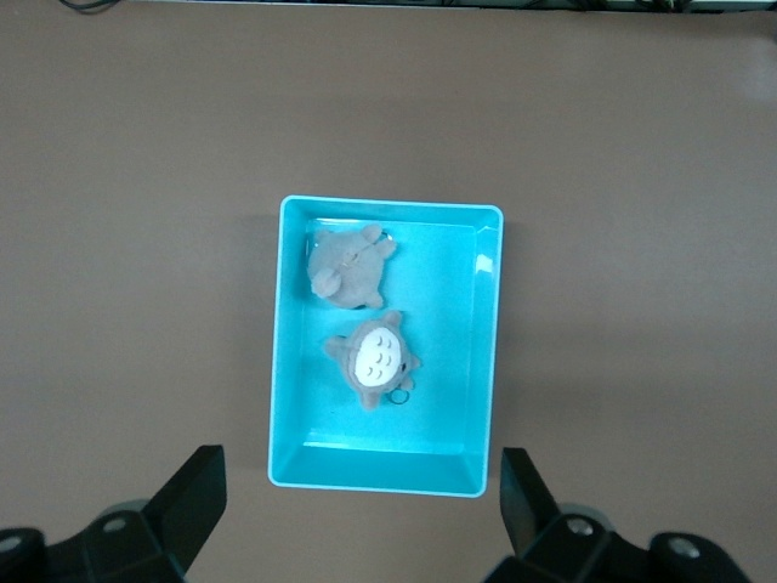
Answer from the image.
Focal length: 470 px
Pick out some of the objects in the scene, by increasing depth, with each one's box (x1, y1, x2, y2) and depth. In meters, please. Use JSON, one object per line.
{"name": "gray plush toy", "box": [307, 225, 396, 309], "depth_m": 0.543}
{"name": "gray plush toy", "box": [324, 311, 421, 411], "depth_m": 0.545}
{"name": "blue plastic tray", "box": [268, 196, 504, 497], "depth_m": 0.611}

